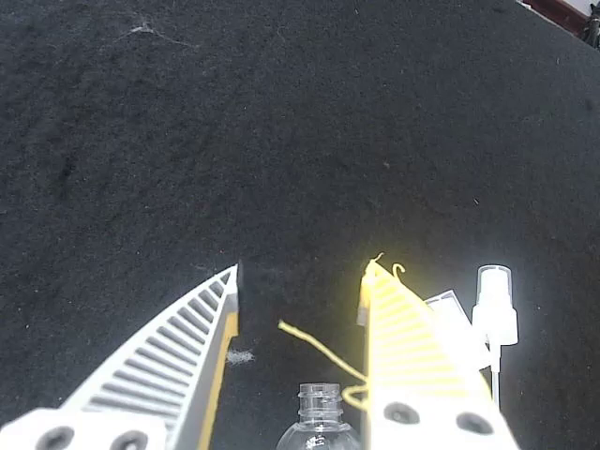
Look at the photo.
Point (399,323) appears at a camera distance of 10.7 cm.
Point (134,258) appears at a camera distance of 20.7 cm.
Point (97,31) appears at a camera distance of 24.2 cm.
